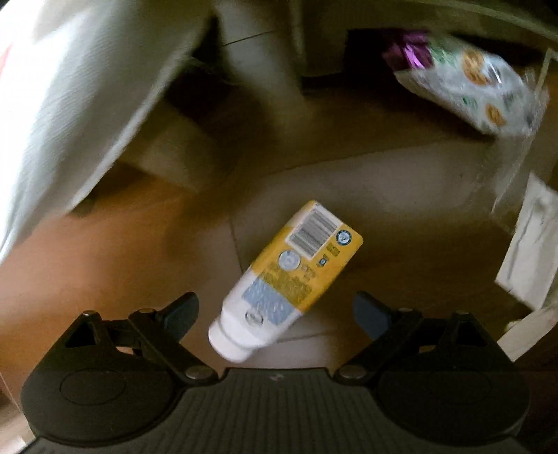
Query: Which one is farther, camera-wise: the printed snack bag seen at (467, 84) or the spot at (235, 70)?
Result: the spot at (235, 70)
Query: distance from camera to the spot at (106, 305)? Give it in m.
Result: 0.228 m
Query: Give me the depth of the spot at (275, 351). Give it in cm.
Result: 21.0 cm
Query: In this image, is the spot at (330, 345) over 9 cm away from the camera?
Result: yes
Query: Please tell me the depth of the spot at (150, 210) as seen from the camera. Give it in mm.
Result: 215 mm
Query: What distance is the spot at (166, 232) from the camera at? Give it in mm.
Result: 214 mm
